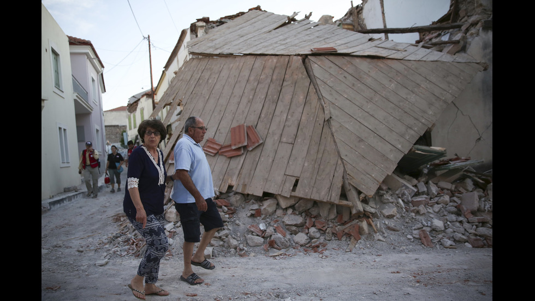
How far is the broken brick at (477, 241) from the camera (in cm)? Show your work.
Opposite edges: (468, 241), (484, 243)
Actual size ≈ 23.6 cm
Apparent size = √((484 − 468)² + (243 − 241)²) = 16 px
Focal length ≈ 330 px
Depth = focal length × actual size / apparent size = 330 × 23.6 / 16 = 486.8 cm
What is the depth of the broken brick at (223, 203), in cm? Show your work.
Opposite edges: (214, 200), (231, 206)
Actual size ≈ 27.4 cm
Apparent size = √((231 − 214)² + (206 − 200)²) = 18 px
Depth = focal length × actual size / apparent size = 330 × 27.4 / 18 = 502.3 cm
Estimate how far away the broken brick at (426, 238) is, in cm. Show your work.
Opposite edges: (421, 229), (428, 247)
Actual size ≈ 27.1 cm
Apparent size = √((428 − 421)² + (247 − 229)²) = 19 px
Depth = focal length × actual size / apparent size = 330 × 27.1 / 19 = 470.7 cm
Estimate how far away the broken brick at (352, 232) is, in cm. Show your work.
Opposite edges: (343, 229), (359, 229)
Actual size ≈ 23.0 cm
Apparent size = 359 − 343 = 16 px
Depth = focal length × actual size / apparent size = 330 × 23.0 / 16 = 474.4 cm
